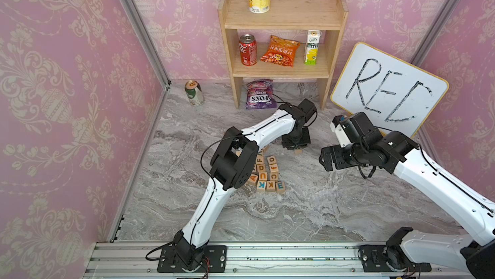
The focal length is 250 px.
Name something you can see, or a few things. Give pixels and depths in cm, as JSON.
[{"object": "red soda can", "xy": [248, 44], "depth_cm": 91.1}, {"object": "wooden shelf unit", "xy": [328, 13], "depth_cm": 84.2}, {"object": "orange snack bag", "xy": [281, 51], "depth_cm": 98.6}, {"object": "green white can", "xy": [194, 92], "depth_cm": 106.3}, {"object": "yellow green drink carton", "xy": [313, 37], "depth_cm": 89.6}, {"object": "aluminium base rail", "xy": [369, 266], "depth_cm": 73.8}]
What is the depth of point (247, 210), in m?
0.848
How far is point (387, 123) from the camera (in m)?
0.964
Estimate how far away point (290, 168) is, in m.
0.946
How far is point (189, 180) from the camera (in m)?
0.916
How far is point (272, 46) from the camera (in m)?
0.996
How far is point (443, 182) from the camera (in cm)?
46.3
